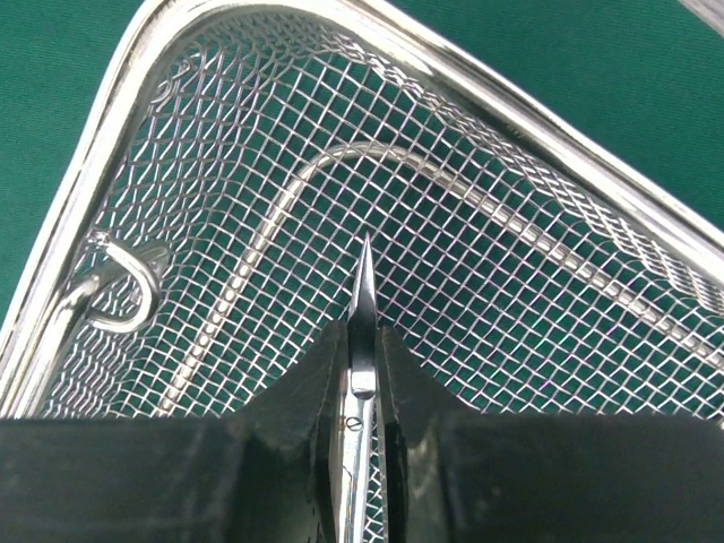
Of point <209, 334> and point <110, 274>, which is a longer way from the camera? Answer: point <209, 334>
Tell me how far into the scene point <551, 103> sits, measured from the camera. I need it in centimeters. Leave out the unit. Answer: 13.3
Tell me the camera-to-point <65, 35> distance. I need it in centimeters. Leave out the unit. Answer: 13.9
